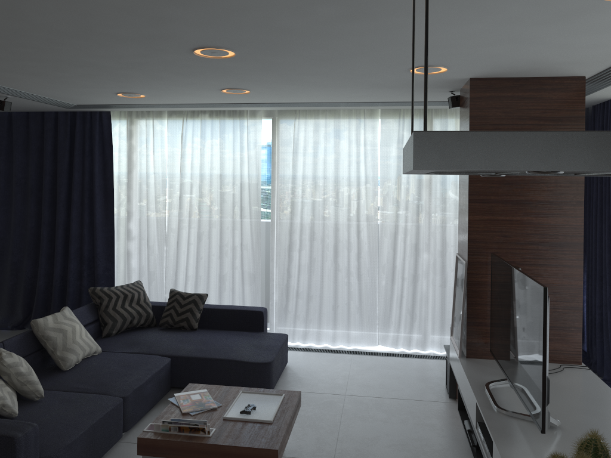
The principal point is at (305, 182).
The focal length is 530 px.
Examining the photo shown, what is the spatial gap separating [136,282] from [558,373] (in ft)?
12.7

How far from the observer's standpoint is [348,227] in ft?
18.5

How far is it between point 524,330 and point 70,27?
287 centimetres

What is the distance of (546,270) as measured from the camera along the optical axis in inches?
148

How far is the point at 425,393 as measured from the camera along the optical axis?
14.6ft

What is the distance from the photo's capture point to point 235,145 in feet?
19.3

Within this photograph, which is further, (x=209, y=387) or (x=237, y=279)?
(x=237, y=279)

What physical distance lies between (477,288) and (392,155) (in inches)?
82.4

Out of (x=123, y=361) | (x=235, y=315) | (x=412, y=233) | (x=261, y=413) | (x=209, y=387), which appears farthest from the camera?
(x=412, y=233)

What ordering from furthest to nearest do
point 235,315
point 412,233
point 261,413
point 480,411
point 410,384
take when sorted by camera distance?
point 412,233
point 235,315
point 410,384
point 261,413
point 480,411

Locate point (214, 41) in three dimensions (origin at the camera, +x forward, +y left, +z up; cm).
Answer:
(293, 51, 78)

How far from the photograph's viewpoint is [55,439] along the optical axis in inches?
117

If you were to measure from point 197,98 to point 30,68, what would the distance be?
1566 mm

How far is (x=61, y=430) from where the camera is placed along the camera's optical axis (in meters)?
3.06

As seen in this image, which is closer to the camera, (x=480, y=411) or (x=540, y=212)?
(x=480, y=411)

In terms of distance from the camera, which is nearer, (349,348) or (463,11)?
(463,11)

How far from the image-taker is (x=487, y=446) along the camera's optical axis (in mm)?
2799

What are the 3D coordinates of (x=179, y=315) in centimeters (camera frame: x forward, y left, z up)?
(512, 122, -129)

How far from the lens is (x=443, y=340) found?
549cm

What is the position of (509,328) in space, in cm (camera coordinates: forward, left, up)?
(317, -123, -89)

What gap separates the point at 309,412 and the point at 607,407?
80.7 inches

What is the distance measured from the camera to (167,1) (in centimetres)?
228

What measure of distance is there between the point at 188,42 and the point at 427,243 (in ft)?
11.6
